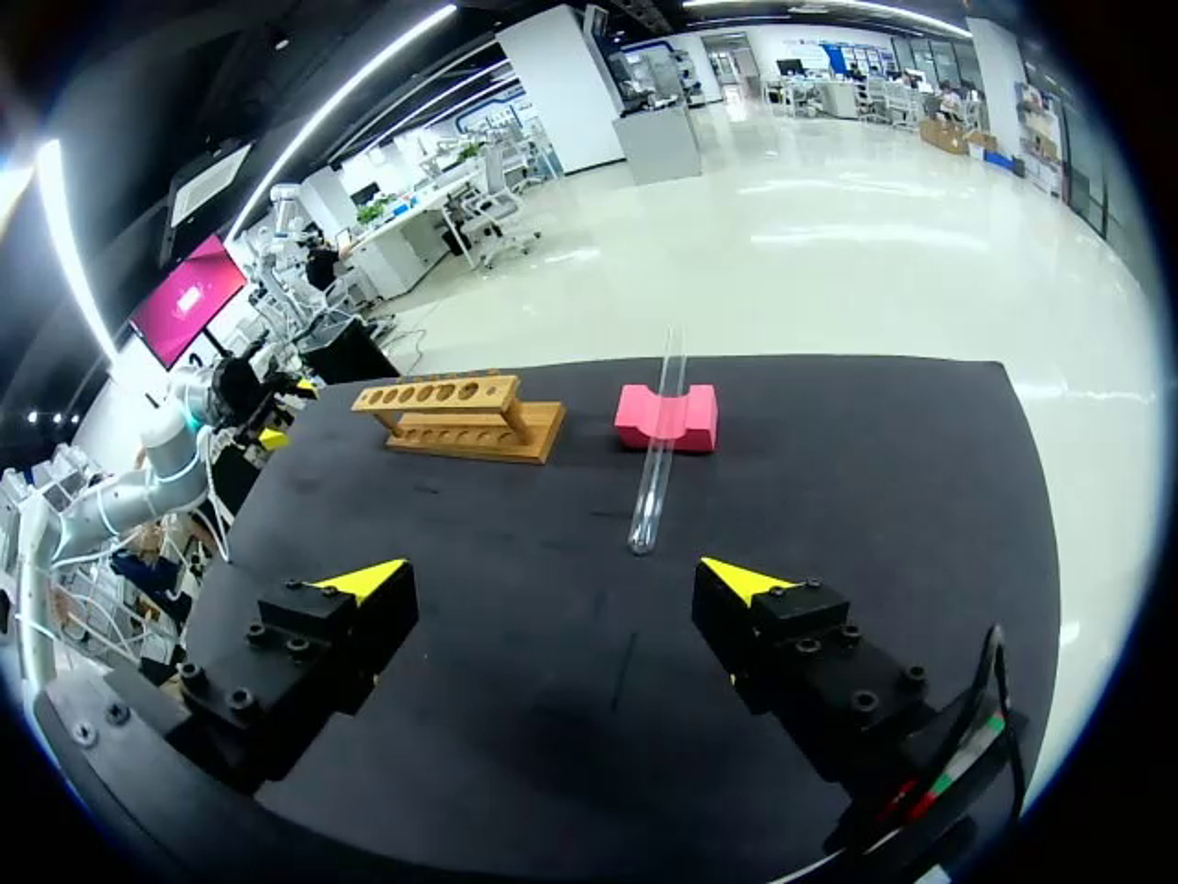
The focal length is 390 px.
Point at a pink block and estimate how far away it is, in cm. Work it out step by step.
Location: (689, 415)
Edges: (615, 418), (716, 418)
Size in the image = 716 - 615 = 101 px
True size: about 8.3 cm
Depth = focal length * true size / size in the image = 390 * 8.3 / 101 = 32.0 cm
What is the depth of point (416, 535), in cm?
36.9
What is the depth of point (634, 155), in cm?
297.8
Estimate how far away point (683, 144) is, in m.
2.764
